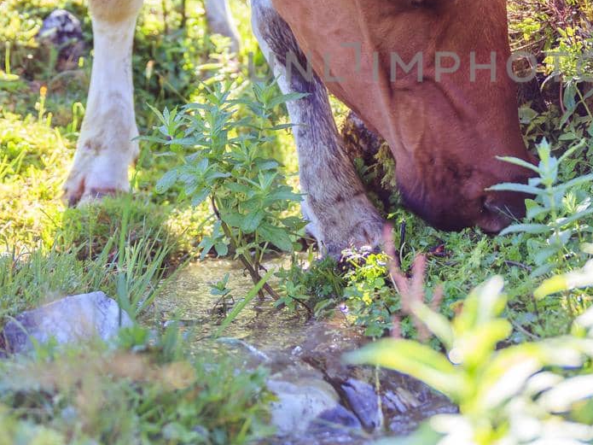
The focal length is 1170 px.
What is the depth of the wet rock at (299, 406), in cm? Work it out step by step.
Edges: (272, 405), (339, 405)
Real size ≈ 13.4 cm
Apparent size = 339 - 272 = 67 px
Distance = focal length × real size / apparent size = 1170 × 13.4 / 67 = 234.0 cm
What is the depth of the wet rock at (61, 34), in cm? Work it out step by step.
Edges: (61, 9), (61, 60)
Real size ≈ 21.8 cm
Apparent size = 60 - 9 = 51 px
Distance = focal length × real size / apparent size = 1170 × 21.8 / 51 = 500.1 cm
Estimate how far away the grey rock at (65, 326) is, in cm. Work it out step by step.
Edges: (2, 332), (127, 314)
Real size ≈ 26.8 cm
Apparent size = √((127 - 2)² + (332 - 314)²) = 126 px
Distance = focal length × real size / apparent size = 1170 × 26.8 / 126 = 248.9 cm
